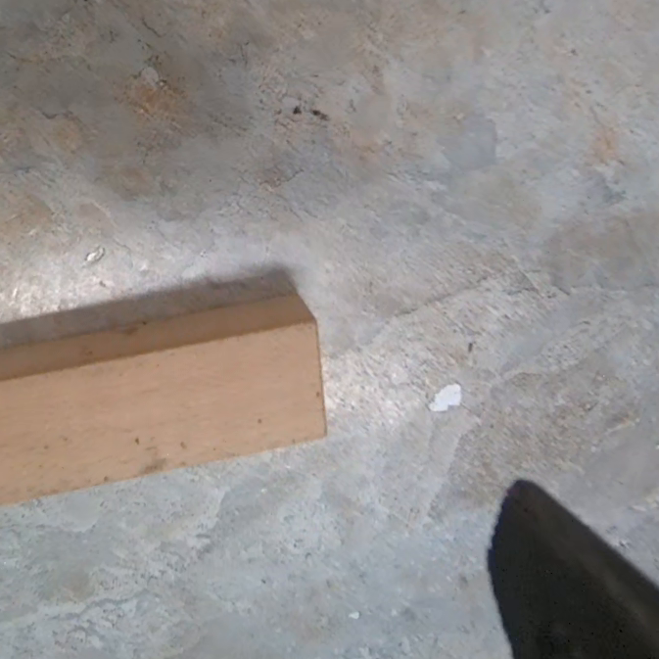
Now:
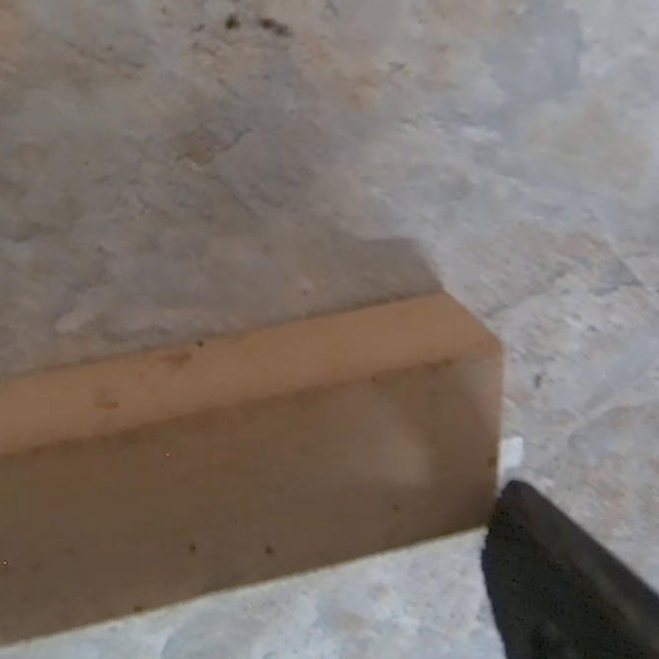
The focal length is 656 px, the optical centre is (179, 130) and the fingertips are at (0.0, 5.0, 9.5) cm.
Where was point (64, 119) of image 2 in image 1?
[201, 155]
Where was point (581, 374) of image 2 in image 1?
[498, 346]
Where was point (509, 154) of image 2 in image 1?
[452, 199]
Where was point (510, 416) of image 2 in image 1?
[452, 369]
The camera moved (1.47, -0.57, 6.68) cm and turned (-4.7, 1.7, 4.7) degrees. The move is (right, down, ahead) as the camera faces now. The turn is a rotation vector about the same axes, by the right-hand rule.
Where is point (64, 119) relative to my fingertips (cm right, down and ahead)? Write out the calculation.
In image 1: (201, 155)
Lens distortion: small
With the camera's turn undone = (201, 155) rotated by (4.7, -1.7, -4.7) degrees = (181, 100)
Parallax in x = 181 - 64 = 117 px
Pixels from centre = 181 - 179 = 2 px
Depth = (focal length * move right - pixels from centre * move ahead) / parallax = (656 * 1.47 - 2 * 6.68) / 117 = (964.32 - 13.36) / 117 = 950.96 / 117 = 8.1 cm
Right of the camera = (x - centre x) * depth / focal length = (64 - 179) * 8.1 / 656 = -1.4 cm
Down from the camera = (y - centre y) * depth / focal length = (119 - 130) * 8.1 / 656 = -0.1 cm
From the fingertips = (right, down, depth) - fingertips = (-1.4, -0.1, 8.1) - (0.0, 5.0, 9.5) = (-1.4, -5.1, -1.4) cm
Between the fingers? no
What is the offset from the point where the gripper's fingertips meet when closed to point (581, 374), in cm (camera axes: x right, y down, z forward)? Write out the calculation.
In image 1: (498, 346)
Lens distortion: small
With the camera's turn undone = (498, 346) rotated by (4.7, -1.7, -4.7) degrees = (482, 260)
Parallax in y = 260 - 374 = -114 px
Pixels from centre = 260 - 130 = 130 px
Depth = (focal length * move down - pixels from centre * move ahead) / parallax = (656 * (-0.57) - 130 * 6.68) / (-114) = (-373.92 - 868.4) / (-114) = -1242.32 / (-114) = 10.9 cm
Right of the camera ≈ 6.7 cm
Down from the camera ≈ 3.8 cm
From the fingertips = (right, down, depth) - fingertips = (6.7, 3.8, 10.9) - (0.0, 5.0, 9.5) = (6.7, -1.2, 1.4) cm
Between the fingers? no
